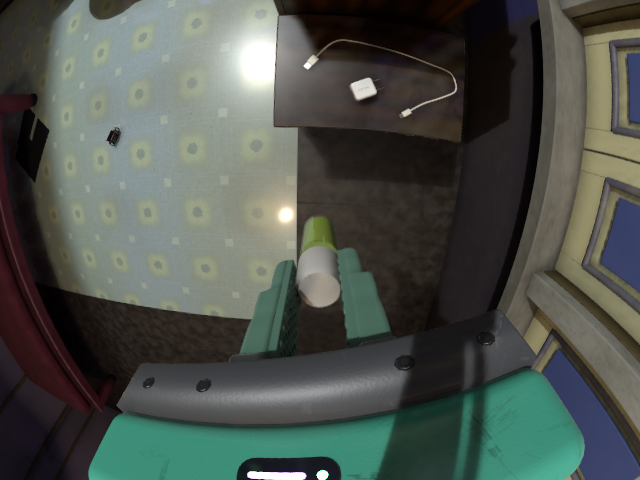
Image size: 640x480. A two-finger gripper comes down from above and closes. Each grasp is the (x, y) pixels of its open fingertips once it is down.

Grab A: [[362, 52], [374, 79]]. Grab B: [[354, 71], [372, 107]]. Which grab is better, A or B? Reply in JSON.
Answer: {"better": "B", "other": "misses"}

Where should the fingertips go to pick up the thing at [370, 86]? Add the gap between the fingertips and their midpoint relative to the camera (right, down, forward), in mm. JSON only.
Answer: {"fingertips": [[346, 95], [377, 84]], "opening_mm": 66, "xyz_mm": [81, -287, 454]}

